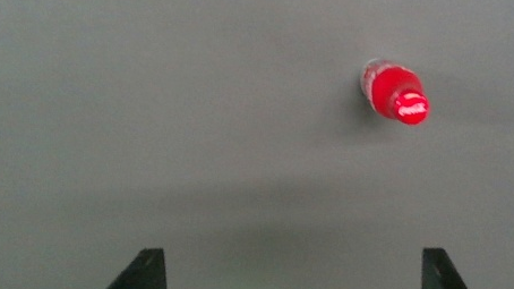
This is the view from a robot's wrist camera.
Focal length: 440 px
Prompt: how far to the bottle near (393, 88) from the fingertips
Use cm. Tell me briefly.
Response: 24.1 centimetres.

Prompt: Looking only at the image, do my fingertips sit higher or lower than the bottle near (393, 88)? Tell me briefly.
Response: The fingertips are lower in the image.

